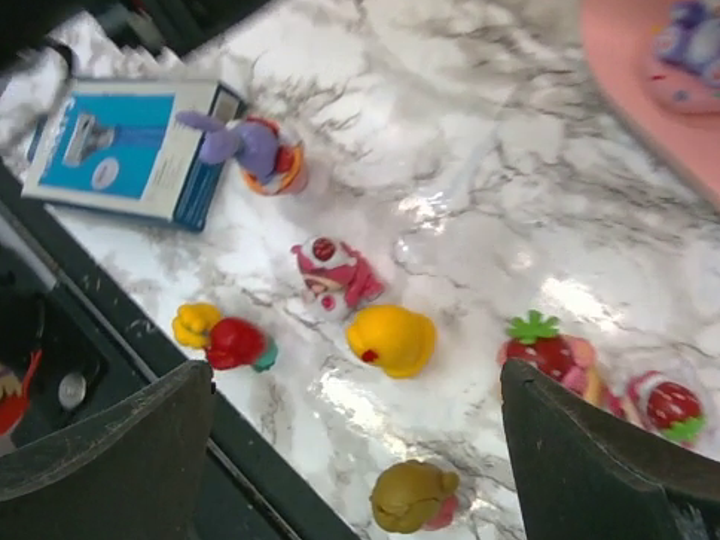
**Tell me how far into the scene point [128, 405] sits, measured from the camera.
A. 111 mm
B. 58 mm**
A

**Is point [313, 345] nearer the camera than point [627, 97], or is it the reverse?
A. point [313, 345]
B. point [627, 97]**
B

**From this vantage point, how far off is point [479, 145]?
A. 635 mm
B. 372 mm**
B

